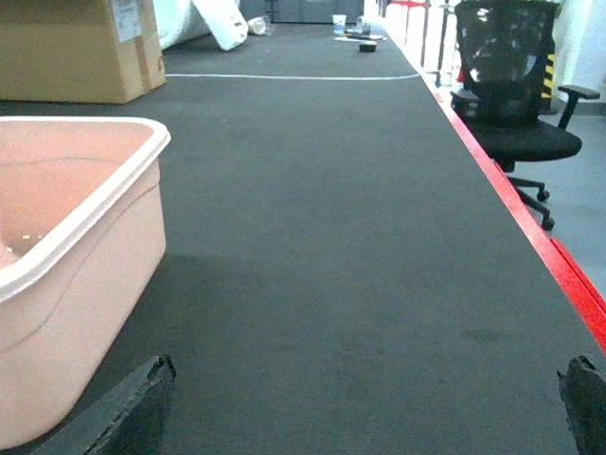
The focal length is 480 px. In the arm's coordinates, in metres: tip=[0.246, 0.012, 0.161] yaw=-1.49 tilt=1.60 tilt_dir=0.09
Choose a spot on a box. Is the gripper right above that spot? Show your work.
Box: at (24, 287)
Where the gripper would land: below the picture
Gap right in the picture: about -0.171 m
Gap up in the picture: about 0.139 m
Picture right, in the arm's axes = (cos(yaw), sin(yaw)) = (cos(-1.49), sin(-1.49)) = (0.081, -0.997)
Picture up, in the arm's axes = (-sin(yaw), cos(yaw)) = (0.997, 0.081)
Move = gap right * picture right + gap up * picture up = -0.171 * (0.081, -0.997) + 0.139 * (0.997, 0.081) = (0.125, 0.182) m
Target = tip + move = (0.246, 0.012) + (0.125, 0.182) = (0.371, 0.194) m
Length of the move = sqrt(0.125^2 + 0.182^2) = 0.221 m
Lined up (within 0.02 m)? 0.221 >= 0.02, so no
